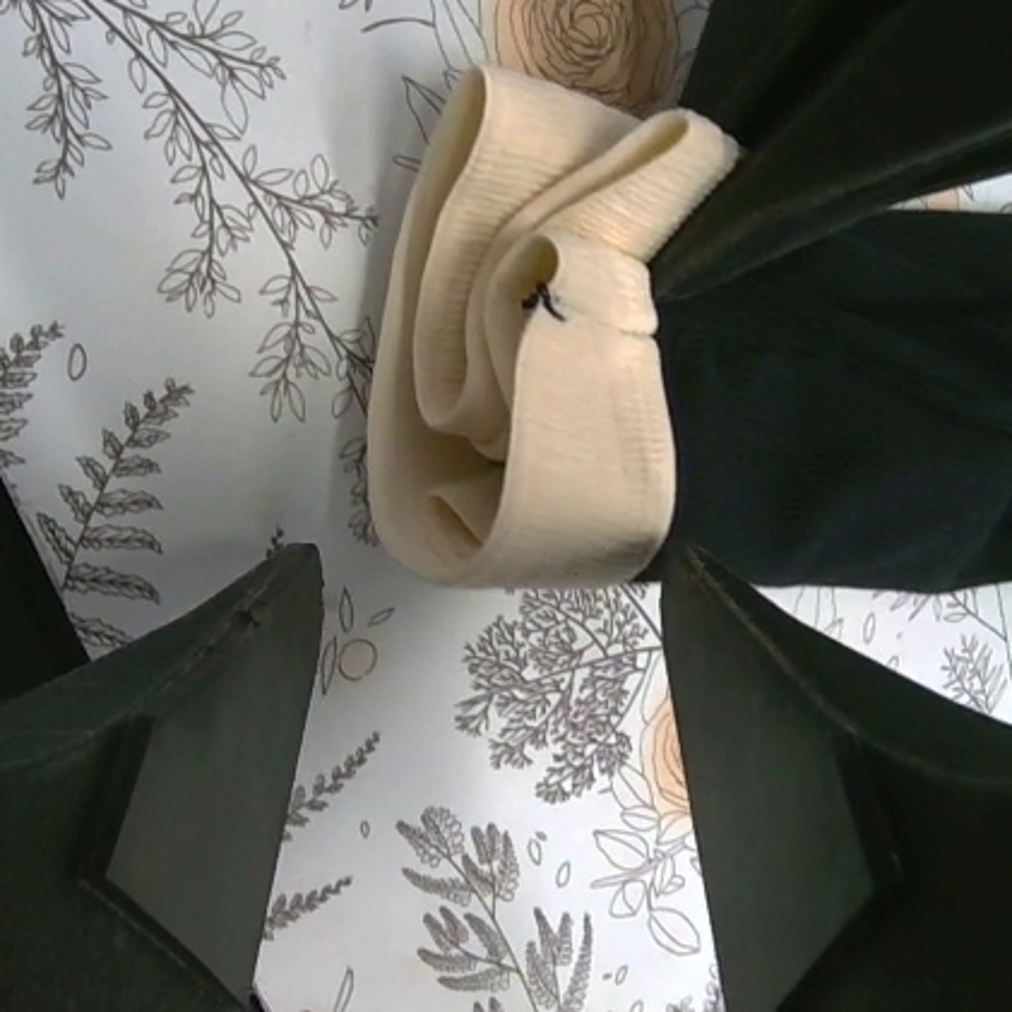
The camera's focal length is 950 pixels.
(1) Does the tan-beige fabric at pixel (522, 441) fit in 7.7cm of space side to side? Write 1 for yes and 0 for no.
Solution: 1
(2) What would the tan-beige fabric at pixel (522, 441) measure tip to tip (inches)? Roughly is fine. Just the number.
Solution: 3
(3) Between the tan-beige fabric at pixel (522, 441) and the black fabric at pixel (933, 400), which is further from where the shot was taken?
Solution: black fabric
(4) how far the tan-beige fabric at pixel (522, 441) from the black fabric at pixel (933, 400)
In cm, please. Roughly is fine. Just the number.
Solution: 11
